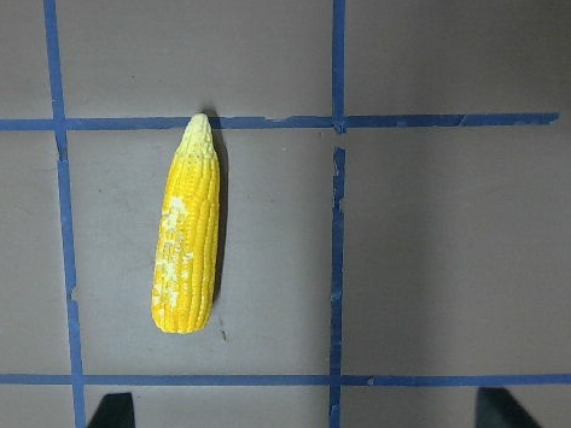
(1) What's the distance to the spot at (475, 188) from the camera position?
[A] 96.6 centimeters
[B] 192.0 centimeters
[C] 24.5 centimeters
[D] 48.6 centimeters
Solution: [D] 48.6 centimeters
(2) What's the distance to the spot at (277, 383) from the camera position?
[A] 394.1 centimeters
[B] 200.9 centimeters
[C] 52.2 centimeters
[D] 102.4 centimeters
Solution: [C] 52.2 centimeters
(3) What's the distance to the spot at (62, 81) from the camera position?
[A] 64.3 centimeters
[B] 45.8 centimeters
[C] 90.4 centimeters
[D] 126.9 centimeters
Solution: [B] 45.8 centimeters
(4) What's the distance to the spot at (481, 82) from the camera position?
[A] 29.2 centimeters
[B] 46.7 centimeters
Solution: [B] 46.7 centimeters
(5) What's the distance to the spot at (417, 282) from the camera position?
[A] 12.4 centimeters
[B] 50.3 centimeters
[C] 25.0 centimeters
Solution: [B] 50.3 centimeters
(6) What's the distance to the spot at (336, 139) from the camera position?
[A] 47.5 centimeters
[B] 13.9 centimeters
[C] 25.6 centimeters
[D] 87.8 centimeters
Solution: [A] 47.5 centimeters
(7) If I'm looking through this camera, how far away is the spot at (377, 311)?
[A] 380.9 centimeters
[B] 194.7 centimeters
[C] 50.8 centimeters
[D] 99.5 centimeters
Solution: [C] 50.8 centimeters
